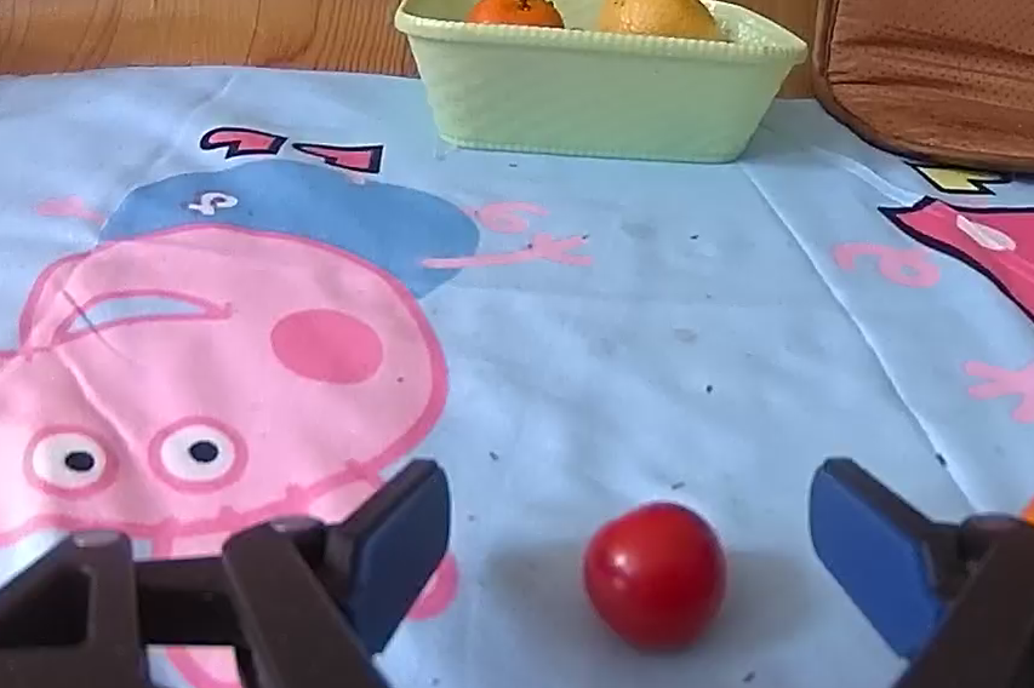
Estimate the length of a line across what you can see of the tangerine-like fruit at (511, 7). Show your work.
Real size ~ 3.3 cm
Opposite edges: (474, 5), (557, 10)
Apparent size = sqrt((557 - 474)**2 + (10 - 5)**2) = 83 px
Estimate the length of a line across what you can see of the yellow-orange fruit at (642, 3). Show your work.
Real size ~ 5.3 cm
Opposite edges: (603, 1), (708, 9)
Apparent size = sqrt((708 - 603)**2 + (9 - 1)**2) = 105 px
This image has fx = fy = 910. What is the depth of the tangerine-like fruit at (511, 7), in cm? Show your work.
Depth = focal length * real size / apparent size = 910 * 3.3 / 83 = 36.2 cm
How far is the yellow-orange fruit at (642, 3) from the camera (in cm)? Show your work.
Depth = focal length * real size / apparent size = 910 * 5.3 / 105 = 45.9 cm
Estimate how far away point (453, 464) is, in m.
0.191
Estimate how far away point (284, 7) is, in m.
0.477
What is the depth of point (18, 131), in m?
0.332
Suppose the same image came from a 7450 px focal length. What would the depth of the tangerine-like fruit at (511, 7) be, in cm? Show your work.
Depth = focal length * real size / apparent size = 7450 * 3.3 / 83 = 296.2 cm
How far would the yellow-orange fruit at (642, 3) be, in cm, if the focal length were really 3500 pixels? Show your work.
Depth = focal length * real size / apparent size = 3500 * 5.3 / 105 = 176.7 cm
